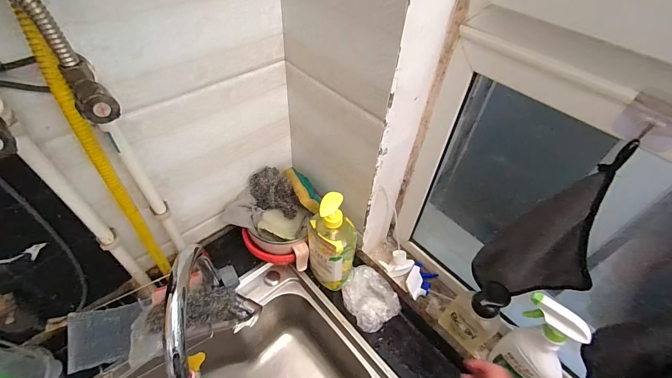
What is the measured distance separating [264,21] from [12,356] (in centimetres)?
65.5

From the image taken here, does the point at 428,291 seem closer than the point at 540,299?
No

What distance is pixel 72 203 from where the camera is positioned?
469 millimetres

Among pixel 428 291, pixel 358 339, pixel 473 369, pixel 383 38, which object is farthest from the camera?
pixel 428 291

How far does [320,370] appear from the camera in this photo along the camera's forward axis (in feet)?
2.487

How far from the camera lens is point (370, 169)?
0.563 m

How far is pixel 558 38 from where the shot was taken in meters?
0.363

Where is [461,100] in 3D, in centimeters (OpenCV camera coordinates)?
(19.3, -13.5, 49.1)

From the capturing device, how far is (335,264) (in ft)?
2.096

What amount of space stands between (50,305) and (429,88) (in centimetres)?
75.0

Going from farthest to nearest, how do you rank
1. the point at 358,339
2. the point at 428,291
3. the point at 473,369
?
1. the point at 428,291
2. the point at 358,339
3. the point at 473,369

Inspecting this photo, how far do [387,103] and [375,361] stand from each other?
1.616 ft

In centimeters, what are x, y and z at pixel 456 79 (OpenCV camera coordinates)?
(17.9, -16.3, 47.5)

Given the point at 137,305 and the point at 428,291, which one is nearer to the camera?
the point at 137,305

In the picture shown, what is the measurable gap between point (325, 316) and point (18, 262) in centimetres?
53.0

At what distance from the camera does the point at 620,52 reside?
12.91 inches

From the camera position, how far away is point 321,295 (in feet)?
2.313

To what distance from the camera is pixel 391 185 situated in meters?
0.653

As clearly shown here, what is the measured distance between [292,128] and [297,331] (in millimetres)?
507

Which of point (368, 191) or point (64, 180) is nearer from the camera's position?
point (64, 180)

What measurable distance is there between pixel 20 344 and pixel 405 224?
0.720 meters

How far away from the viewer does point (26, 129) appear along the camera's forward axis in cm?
38.4

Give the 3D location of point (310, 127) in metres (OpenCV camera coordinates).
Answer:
(-0.052, -0.128, 0.666)
